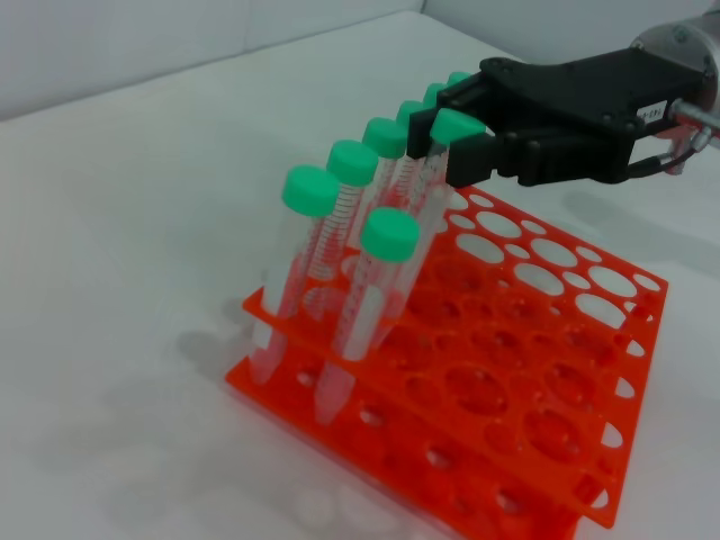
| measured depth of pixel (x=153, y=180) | 43.5 cm. |
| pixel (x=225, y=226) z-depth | 41.9 cm. |
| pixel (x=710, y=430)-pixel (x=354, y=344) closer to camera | Pixel (x=354, y=344). |
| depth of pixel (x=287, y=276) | 28.2 cm. |
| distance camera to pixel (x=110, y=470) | 27.3 cm. |
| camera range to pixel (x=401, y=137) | 31.8 cm. |
